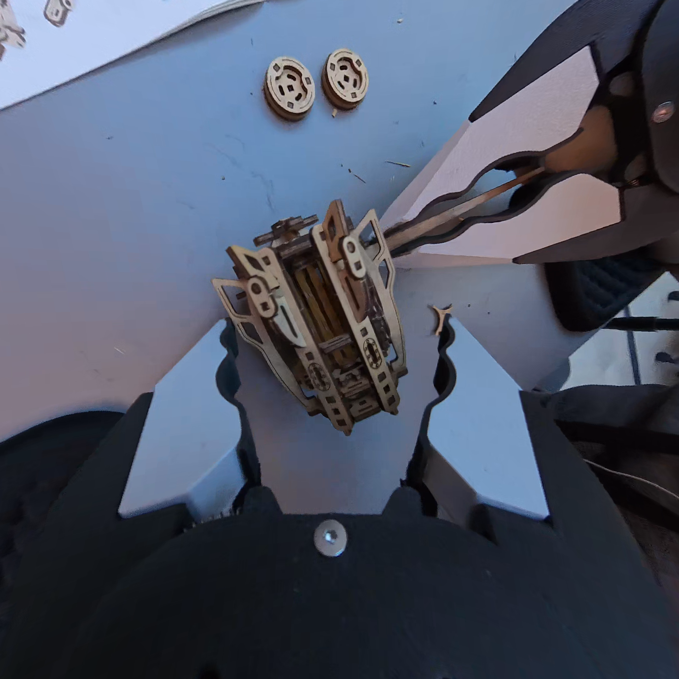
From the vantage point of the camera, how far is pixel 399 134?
188mm

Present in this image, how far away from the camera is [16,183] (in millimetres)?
124

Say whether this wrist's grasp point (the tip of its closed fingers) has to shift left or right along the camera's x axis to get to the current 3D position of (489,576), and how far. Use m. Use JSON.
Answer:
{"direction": "right", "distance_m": 0.025}

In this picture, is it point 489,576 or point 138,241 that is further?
point 138,241

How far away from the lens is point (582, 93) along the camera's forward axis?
10.6cm

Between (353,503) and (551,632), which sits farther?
(353,503)

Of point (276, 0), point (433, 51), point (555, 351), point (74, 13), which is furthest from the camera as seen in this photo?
point (555, 351)

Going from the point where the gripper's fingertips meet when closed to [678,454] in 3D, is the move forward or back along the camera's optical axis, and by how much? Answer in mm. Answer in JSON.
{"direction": "forward", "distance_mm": 48}

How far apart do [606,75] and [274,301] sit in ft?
0.493

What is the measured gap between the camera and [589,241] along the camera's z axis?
124mm

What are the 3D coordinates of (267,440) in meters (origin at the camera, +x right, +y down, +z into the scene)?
(-0.047, 0.066, 0.187)

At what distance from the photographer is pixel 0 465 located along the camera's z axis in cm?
12.4

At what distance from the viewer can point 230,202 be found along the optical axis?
15.6 cm

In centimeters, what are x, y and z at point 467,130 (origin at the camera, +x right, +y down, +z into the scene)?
(5.3, -8.7, 11.9)

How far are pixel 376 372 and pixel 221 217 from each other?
0.394ft

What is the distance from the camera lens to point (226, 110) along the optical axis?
14.9cm

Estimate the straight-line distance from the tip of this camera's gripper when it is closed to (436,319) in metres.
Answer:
0.105

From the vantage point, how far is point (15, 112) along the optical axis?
0.394 feet

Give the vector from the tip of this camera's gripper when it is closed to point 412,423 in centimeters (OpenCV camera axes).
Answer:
(6.0, 8.2, 7.9)

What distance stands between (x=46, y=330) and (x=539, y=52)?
0.779ft

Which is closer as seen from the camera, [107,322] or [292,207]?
[107,322]

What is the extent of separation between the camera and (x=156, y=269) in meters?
0.148

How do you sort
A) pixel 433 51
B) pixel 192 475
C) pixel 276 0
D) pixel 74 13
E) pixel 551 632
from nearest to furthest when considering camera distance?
pixel 551 632
pixel 192 475
pixel 74 13
pixel 276 0
pixel 433 51

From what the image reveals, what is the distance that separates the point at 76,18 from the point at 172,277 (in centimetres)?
11.0

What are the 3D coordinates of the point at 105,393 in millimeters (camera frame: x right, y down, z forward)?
(-122, 28, 149)

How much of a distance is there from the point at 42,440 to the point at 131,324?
63 mm

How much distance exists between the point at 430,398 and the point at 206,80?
0.246 m
